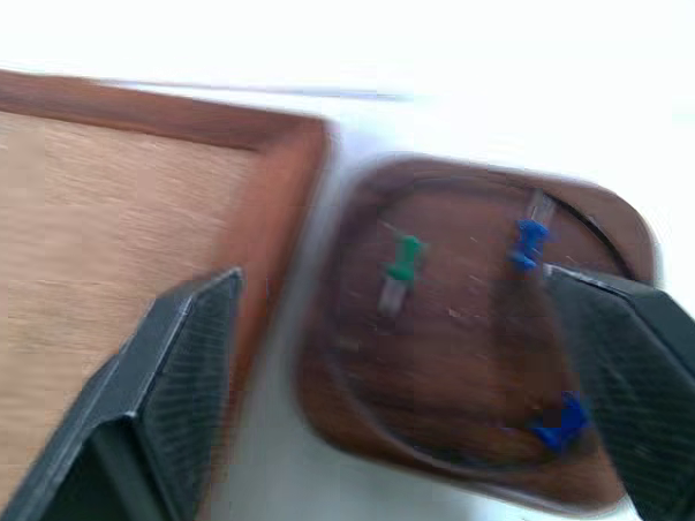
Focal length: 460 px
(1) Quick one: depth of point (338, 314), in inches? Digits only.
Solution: 6
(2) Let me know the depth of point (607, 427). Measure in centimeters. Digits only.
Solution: 8
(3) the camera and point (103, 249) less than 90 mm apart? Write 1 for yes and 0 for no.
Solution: 0
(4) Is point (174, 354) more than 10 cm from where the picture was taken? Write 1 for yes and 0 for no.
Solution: 0
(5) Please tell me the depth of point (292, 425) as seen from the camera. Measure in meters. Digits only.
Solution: 0.13
